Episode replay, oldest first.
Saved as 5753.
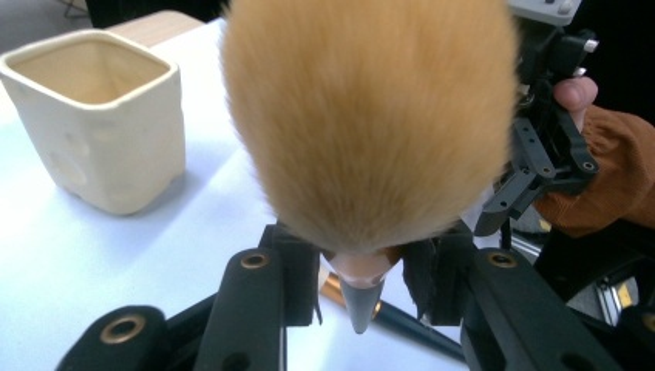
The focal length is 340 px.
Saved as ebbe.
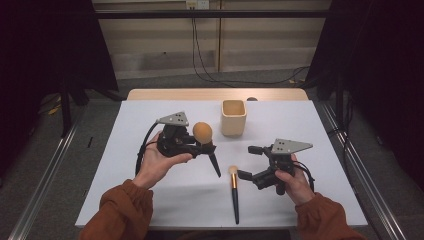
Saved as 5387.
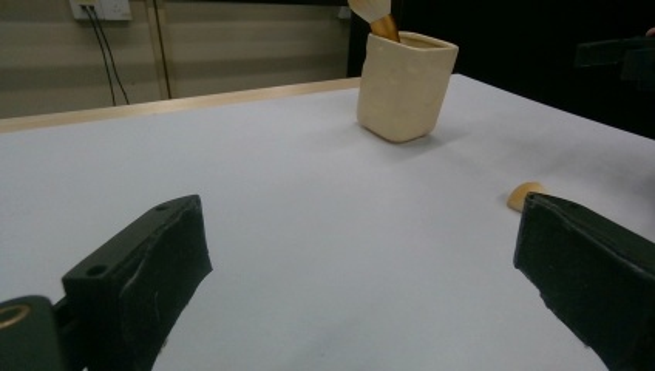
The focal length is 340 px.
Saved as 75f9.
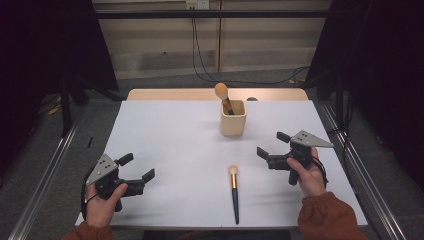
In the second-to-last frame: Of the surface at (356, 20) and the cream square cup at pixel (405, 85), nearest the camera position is the cream square cup at pixel (405, 85).
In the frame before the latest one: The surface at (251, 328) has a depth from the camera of 7.3 inches.
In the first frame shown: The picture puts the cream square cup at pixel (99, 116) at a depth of 7.8 inches.
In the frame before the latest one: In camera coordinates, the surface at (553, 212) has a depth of 3.1 inches.
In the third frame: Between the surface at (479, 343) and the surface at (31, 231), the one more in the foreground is the surface at (479, 343).
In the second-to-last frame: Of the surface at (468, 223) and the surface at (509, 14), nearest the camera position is the surface at (468, 223).
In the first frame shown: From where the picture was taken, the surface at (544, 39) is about 7.5 inches away.
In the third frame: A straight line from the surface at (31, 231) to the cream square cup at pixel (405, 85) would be 13.3 inches long.
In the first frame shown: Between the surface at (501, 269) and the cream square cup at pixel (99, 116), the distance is 8.8 inches.
